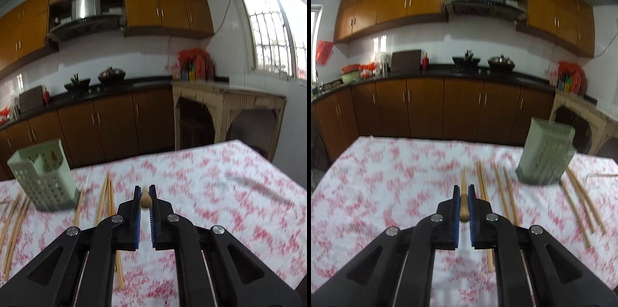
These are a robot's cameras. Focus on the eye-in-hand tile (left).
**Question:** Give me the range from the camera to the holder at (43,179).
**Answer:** Roughly 222 mm.

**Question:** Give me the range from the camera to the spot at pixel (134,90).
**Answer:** Roughly 1290 mm.

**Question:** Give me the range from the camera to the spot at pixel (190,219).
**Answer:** Roughly 249 mm.

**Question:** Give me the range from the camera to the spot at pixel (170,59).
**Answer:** Roughly 1716 mm.

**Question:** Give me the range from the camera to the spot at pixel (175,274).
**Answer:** Roughly 159 mm.

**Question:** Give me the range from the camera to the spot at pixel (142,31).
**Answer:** Roughly 1318 mm.

